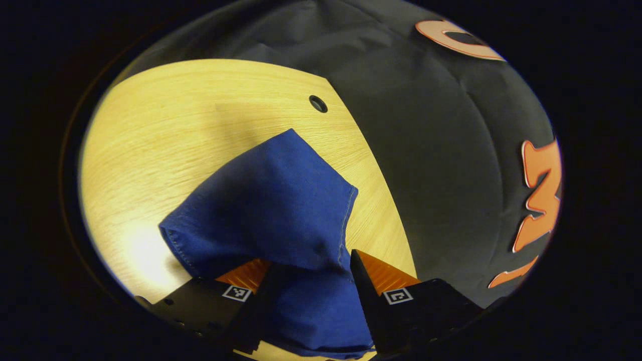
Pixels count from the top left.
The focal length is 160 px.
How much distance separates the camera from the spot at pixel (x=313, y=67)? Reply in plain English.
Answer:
The distance between the camera and the spot at pixel (x=313, y=67) comes out to 42.0 cm.
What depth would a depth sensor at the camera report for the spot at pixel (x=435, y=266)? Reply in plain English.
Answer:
Seen from the camera, the spot at pixel (x=435, y=266) lies at a depth of 41.6 cm.
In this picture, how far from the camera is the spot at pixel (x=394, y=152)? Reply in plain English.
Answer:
From the look of it, the spot at pixel (x=394, y=152) is 40.4 cm from the camera.
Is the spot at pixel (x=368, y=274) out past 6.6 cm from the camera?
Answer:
Yes.
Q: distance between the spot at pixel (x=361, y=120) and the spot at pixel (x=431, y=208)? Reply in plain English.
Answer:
From the spot at pixel (x=361, y=120) to the spot at pixel (x=431, y=208) it is 35.7 cm.
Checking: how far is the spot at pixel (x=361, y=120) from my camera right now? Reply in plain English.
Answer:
The camera is separated from the spot at pixel (x=361, y=120) by 43.5 cm.
